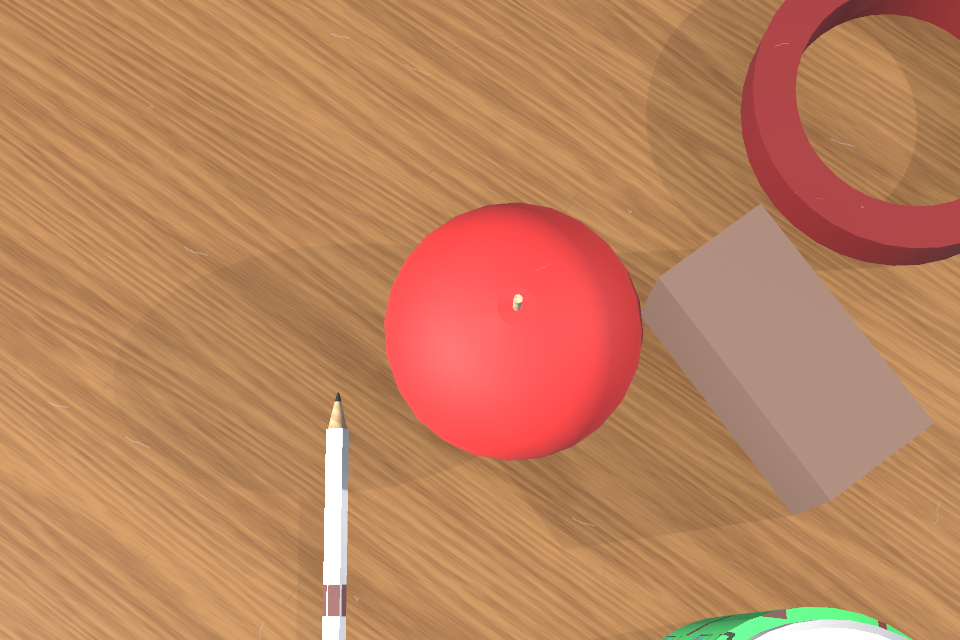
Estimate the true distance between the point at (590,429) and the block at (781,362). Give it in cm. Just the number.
6.0
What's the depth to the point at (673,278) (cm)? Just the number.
47.3
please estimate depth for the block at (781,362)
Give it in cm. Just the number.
46.8
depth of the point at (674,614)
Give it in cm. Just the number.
50.6
